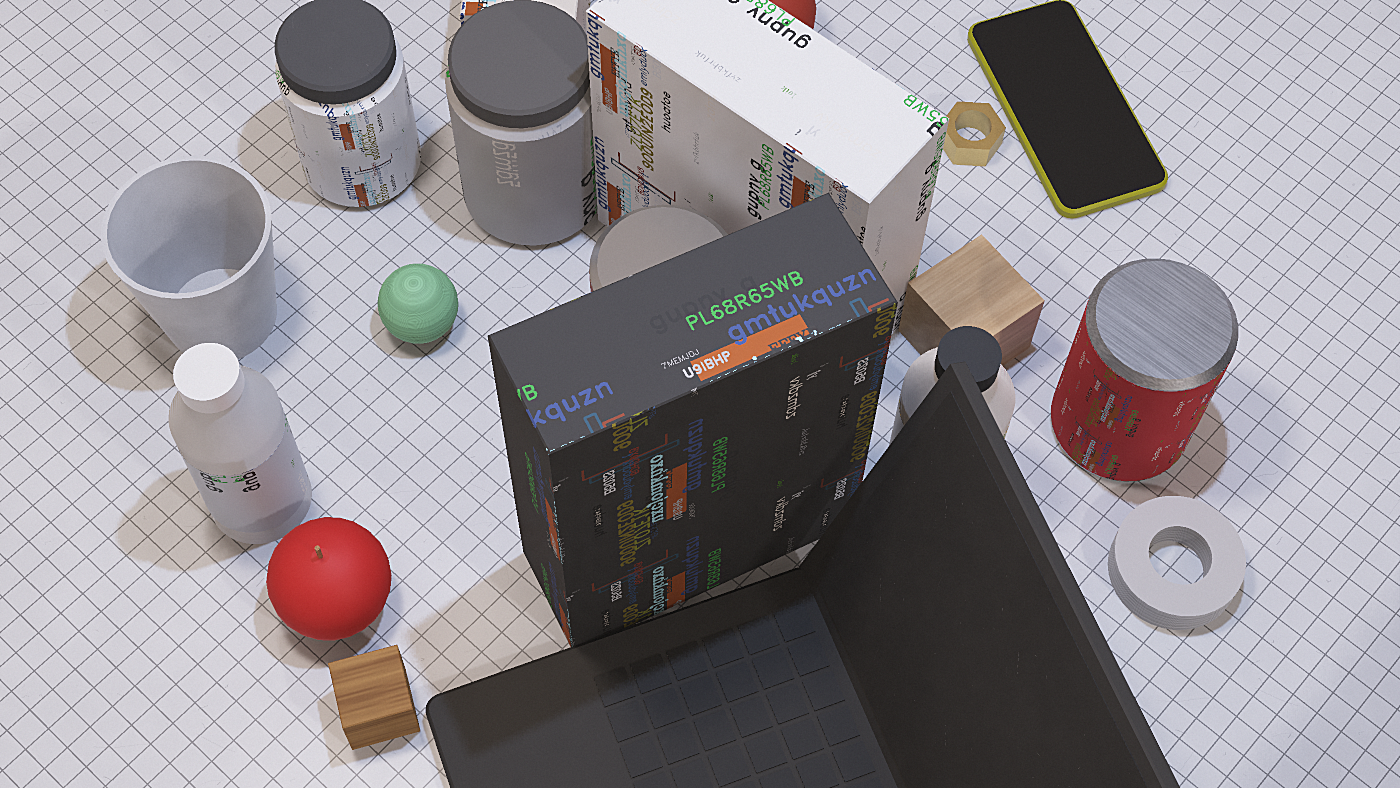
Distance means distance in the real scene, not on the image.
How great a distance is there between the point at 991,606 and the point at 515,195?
0.36m

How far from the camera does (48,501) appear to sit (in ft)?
3.40

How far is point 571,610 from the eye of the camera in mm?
952

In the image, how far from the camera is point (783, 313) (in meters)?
0.83

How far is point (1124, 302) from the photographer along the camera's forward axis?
97.2cm

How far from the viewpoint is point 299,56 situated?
1033mm

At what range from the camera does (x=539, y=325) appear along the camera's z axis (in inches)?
32.58

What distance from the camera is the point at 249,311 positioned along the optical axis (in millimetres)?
1036

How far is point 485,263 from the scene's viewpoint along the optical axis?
3.630ft

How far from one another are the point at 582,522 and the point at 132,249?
322 mm

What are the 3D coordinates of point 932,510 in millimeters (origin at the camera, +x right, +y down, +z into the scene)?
(104, 52, 897)

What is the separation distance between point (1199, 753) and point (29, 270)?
0.67m

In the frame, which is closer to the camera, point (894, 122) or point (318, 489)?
point (894, 122)

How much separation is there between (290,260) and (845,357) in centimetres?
38.5

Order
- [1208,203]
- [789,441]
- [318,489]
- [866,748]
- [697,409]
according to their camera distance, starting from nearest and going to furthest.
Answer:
[697,409] → [789,441] → [866,748] → [318,489] → [1208,203]

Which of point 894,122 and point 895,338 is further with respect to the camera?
point 895,338

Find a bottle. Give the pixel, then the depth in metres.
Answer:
(238, 446), 0.939 metres

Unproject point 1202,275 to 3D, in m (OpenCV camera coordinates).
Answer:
(0.246, -0.058, 0.980)
